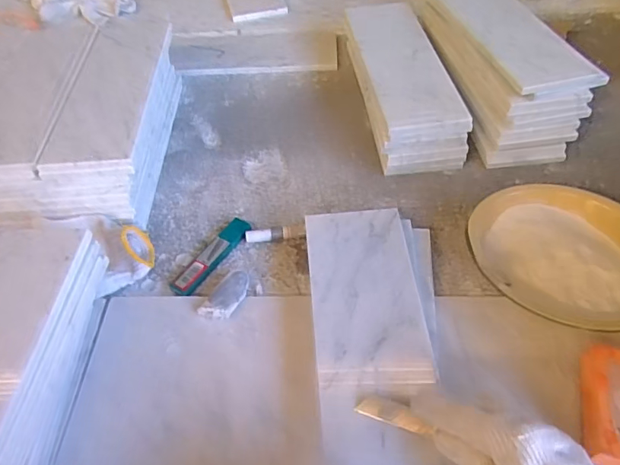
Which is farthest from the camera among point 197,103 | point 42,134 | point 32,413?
point 197,103

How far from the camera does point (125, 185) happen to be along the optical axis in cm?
54.3

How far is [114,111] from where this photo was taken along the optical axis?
1.835 feet

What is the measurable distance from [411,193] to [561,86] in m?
0.22

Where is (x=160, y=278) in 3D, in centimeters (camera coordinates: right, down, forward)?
(-16.9, 5.2, 53.6)

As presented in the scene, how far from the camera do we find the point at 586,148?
638 mm

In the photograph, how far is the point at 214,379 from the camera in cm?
44.0

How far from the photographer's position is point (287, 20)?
88.7 centimetres

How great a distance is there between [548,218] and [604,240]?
0.06 meters

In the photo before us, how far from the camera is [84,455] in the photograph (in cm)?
40.8

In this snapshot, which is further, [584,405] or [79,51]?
[79,51]

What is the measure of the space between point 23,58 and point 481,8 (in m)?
0.66

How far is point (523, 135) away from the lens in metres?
0.60

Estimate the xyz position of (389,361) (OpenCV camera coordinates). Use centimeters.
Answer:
(6.9, 11.1, 40.9)

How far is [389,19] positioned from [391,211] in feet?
1.25

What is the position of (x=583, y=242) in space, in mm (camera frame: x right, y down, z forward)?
(281, 10, 487)

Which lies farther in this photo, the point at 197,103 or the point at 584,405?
the point at 197,103

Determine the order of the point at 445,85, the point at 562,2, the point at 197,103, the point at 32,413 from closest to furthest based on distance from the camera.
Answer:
the point at 32,413
the point at 445,85
the point at 197,103
the point at 562,2

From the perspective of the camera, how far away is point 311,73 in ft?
2.59

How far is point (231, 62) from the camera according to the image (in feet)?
2.70

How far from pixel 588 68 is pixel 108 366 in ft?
2.13

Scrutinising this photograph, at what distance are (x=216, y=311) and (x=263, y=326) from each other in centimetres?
5.0
